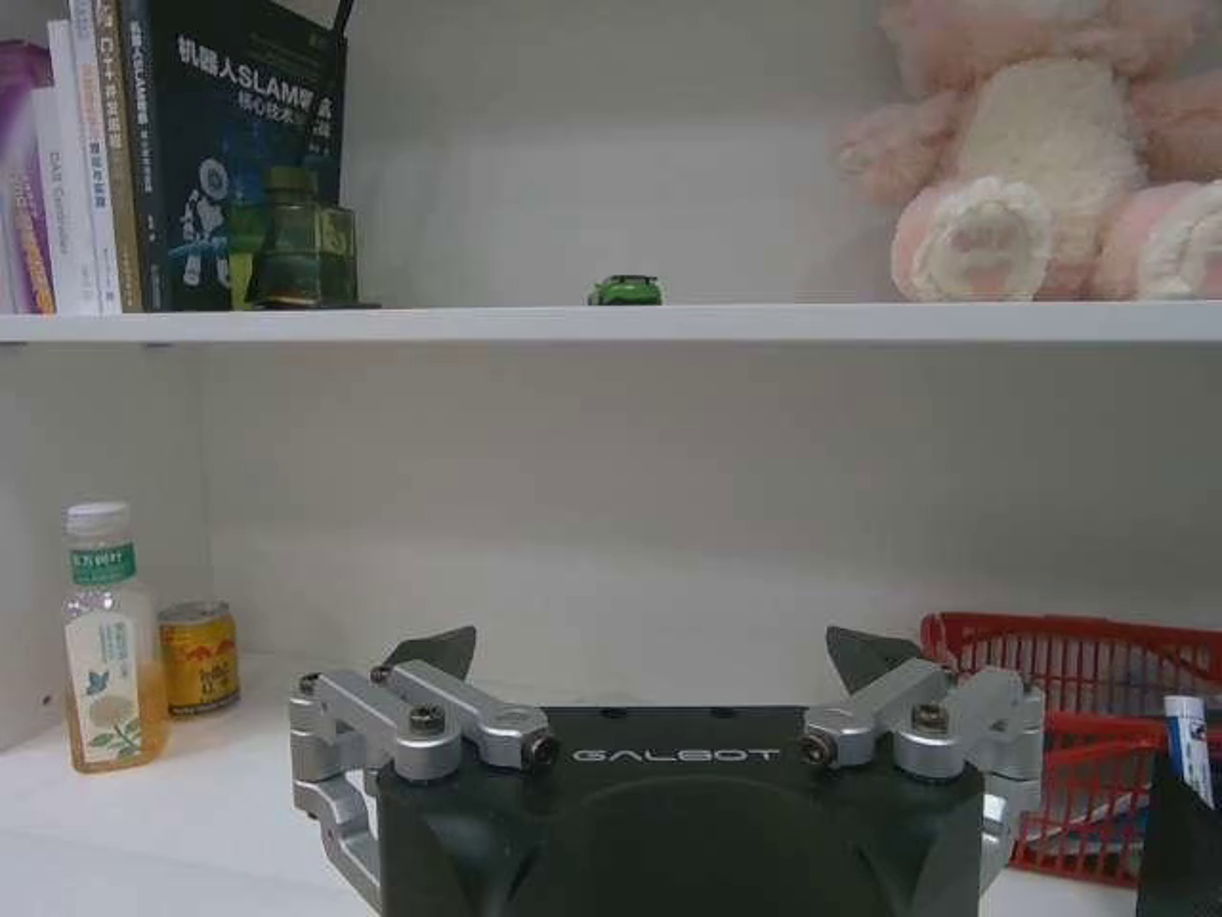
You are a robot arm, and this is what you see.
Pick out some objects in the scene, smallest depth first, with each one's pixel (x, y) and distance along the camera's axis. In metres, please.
- white blue tube: [1186, 715], 0.394 m
- pink teddy bear: [1045, 153], 0.429 m
- green toy car: [617, 289], 0.466 m
- book: [109, 48], 0.532 m
- book: [105, 209], 0.553 m
- plastic tea bottle: [117, 707], 0.570 m
- book: [83, 297], 0.572 m
- book: [62, 228], 0.573 m
- red plastic basket: [1104, 682], 0.579 m
- book: [222, 92], 0.581 m
- green glass bottle: [289, 251], 0.589 m
- yellow drink can: [199, 648], 0.648 m

